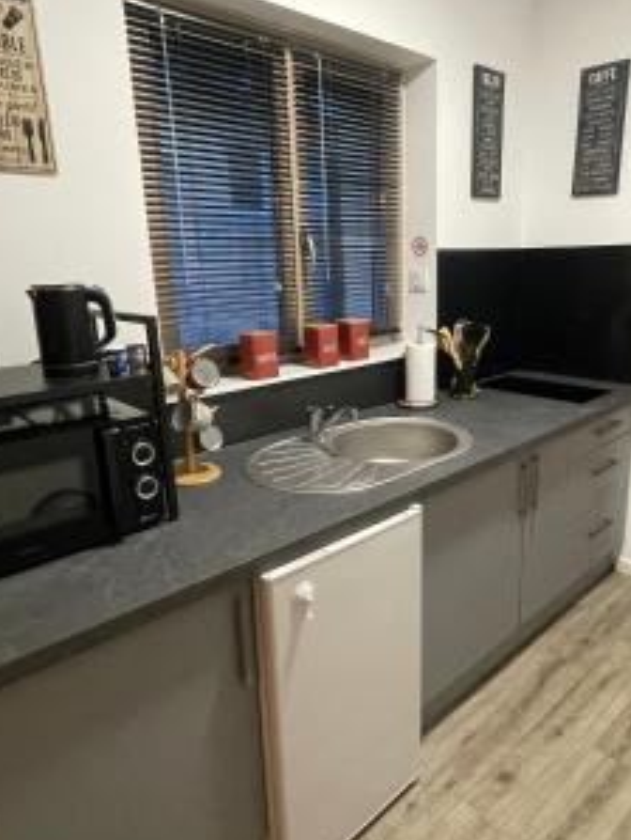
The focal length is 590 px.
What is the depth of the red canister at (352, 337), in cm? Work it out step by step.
Edges: (354, 317), (354, 361)
Actual size ≈ 15.1 cm
Size in pixels = 361 - 317 = 44 px
Distance = focal length × actual size / size in pixels = 590 × 15.1 / 44 = 202.5 cm
